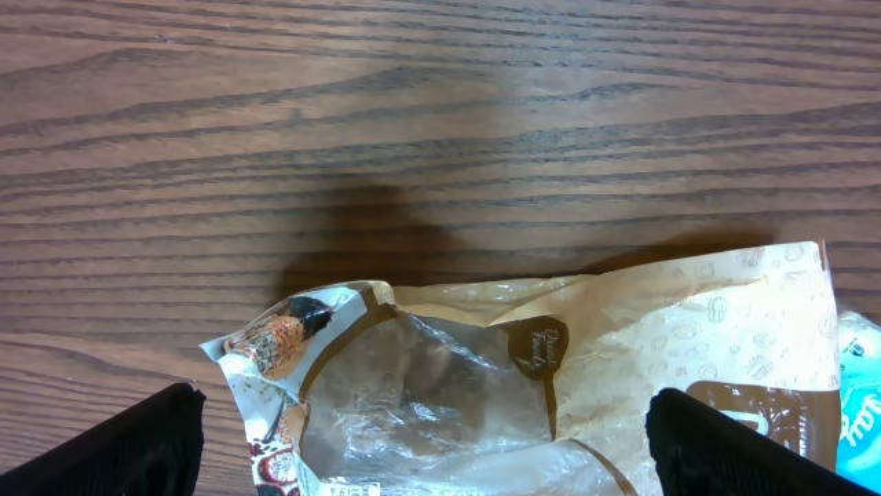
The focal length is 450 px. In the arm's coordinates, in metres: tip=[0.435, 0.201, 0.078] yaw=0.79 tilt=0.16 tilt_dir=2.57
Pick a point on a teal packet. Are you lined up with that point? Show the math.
Teal packet: at (858, 342)
Where the gripper would land: (443, 301)
Offset right in the picture ≈ 0.132 m
Offset up in the picture ≈ -0.007 m
Picture right, in the arm's axes = (cos(yaw), sin(yaw)) = (cos(0.79), sin(0.79)) = (0.704, 0.710)
Picture up, in the arm's axes = (-sin(yaw), cos(yaw)) = (-0.710, 0.704)
Move = offset right × picture right + offset up × picture up = 0.132 × (0.704, 0.710) + (-0.007) × (-0.710, 0.704) = (0.098, 0.089) m
Target = tip + move = (0.435, 0.201) + (0.098, 0.089) = (0.533, 0.290) m
Length of the move = √(0.098² + 0.089²) = 0.132 m
Lined up (within 0.02 m)? 0.132 ≥ 0.02, so no
